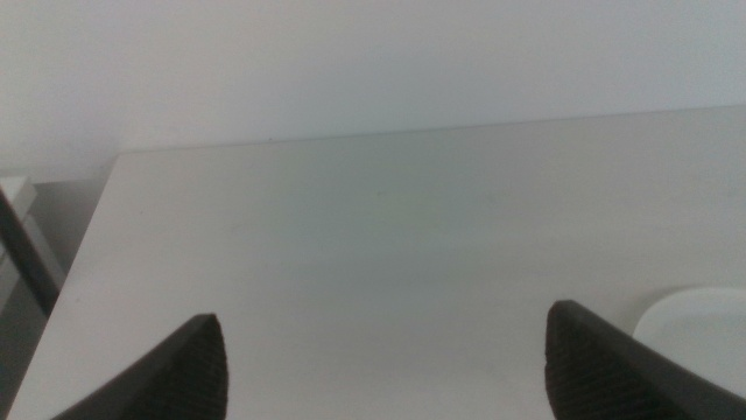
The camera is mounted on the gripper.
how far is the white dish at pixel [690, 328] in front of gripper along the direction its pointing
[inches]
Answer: 10.1 inches along the approach axis.
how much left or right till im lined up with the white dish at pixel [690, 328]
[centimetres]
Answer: Estimate: 24.6 centimetres to the right.
